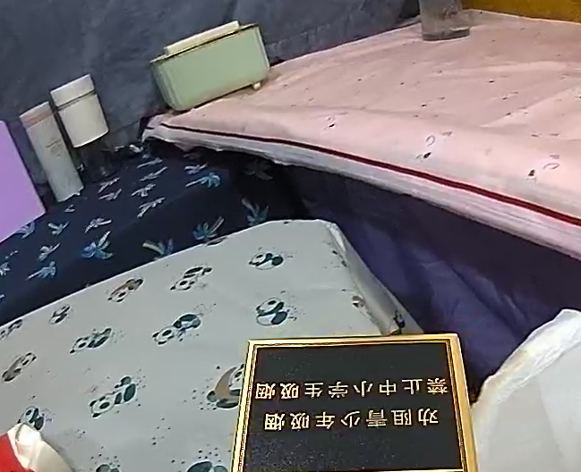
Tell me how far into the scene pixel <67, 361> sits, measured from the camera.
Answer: From the viewpoint of this photo, pixel <67, 361> is 16 in away.
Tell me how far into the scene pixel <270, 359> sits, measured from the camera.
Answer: From the viewpoint of this photo, pixel <270, 359> is 5 in away.
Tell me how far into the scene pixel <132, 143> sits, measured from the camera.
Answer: From the viewpoint of this photo, pixel <132, 143> is 42 in away.
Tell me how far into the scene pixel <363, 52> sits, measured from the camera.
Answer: From the viewpoint of this photo, pixel <363, 52> is 41 in away.
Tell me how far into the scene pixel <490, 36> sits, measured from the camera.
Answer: From the viewpoint of this photo, pixel <490, 36> is 38 in away.
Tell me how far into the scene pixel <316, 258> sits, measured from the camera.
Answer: From the viewpoint of this photo, pixel <316, 258> is 17 in away.
